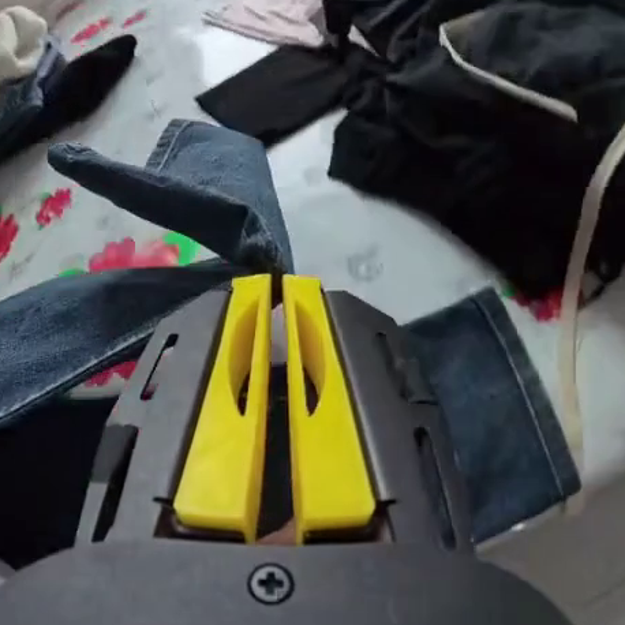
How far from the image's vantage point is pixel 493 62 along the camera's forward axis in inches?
10.83

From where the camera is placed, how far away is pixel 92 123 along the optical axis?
561 mm

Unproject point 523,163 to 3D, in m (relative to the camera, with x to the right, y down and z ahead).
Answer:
(0.180, -0.120, 0.282)

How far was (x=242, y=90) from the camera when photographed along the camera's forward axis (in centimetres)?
49.3

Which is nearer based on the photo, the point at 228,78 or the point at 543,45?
the point at 543,45

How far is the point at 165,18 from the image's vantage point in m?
0.677

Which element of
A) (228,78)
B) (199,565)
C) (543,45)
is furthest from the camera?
(228,78)

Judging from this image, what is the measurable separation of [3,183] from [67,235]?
1.012ft

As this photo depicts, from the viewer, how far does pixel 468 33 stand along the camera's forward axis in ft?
0.978

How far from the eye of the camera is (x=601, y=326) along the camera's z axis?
301 millimetres

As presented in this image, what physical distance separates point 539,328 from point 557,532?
0.183 meters

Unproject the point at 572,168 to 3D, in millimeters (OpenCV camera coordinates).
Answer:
(215, -110, 261)

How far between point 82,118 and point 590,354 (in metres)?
0.839

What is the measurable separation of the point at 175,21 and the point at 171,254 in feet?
2.130

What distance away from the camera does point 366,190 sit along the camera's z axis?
0.395 m

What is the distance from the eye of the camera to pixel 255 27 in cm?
56.1

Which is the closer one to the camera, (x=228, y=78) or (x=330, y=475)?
(x=330, y=475)

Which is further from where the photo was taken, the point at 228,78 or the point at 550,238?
the point at 228,78

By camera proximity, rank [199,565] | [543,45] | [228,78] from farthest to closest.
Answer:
[228,78] → [543,45] → [199,565]

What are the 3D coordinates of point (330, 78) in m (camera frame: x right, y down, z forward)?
(0.033, -0.321, 0.470)

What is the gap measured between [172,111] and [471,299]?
0.502m

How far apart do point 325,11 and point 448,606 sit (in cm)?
59.4

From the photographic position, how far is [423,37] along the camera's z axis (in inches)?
13.42
